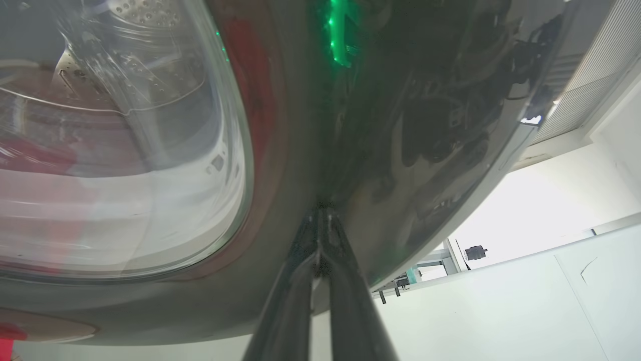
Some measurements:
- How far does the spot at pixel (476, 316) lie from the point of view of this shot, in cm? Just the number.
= 105.6
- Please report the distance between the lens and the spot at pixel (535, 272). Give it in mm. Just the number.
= 1081
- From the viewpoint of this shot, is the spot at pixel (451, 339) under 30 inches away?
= no
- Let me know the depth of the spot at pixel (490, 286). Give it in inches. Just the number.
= 43.4
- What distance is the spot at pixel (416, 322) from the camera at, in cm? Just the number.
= 110.5
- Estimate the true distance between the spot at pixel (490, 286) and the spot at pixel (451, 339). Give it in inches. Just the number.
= 11.8
